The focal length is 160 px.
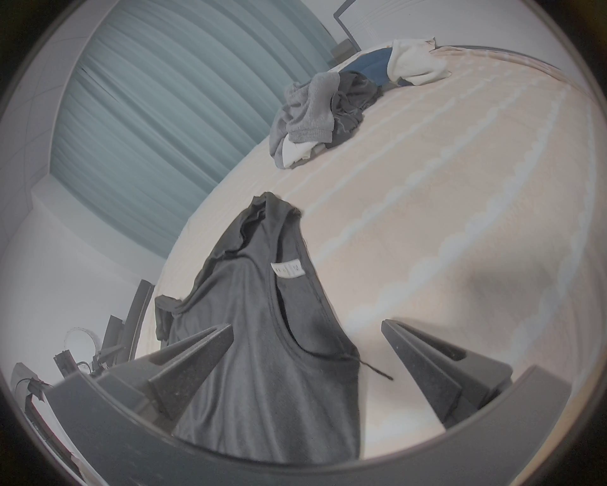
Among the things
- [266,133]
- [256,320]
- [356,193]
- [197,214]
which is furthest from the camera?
[266,133]

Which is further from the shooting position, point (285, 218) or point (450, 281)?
point (285, 218)

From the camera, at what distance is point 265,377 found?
118mm

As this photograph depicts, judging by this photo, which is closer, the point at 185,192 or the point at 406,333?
the point at 406,333

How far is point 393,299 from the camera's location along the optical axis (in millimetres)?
102

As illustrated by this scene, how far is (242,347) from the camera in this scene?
157 mm

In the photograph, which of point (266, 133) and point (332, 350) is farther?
point (266, 133)

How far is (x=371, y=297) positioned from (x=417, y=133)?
22.1 centimetres

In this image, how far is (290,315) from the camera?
14.8cm

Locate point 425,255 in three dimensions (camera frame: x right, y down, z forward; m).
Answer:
(0.089, 0.009, 0.102)

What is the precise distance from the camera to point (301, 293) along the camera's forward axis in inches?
6.05

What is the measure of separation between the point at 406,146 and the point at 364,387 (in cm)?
24.9

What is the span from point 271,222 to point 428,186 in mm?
190

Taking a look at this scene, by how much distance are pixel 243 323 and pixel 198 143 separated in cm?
171.0

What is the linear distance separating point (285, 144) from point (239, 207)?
204mm

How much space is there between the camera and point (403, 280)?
104 mm

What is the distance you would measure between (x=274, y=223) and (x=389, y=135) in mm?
215

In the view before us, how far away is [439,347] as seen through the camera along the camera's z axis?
0.049 m

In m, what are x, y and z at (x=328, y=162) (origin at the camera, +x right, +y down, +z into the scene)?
(0.043, -0.136, 0.260)

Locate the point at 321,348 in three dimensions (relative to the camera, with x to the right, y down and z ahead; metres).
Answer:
(0.015, 0.080, 0.111)

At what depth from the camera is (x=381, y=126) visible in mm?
225

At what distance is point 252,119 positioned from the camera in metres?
1.183

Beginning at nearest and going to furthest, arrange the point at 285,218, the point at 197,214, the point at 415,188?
the point at 415,188
the point at 285,218
the point at 197,214
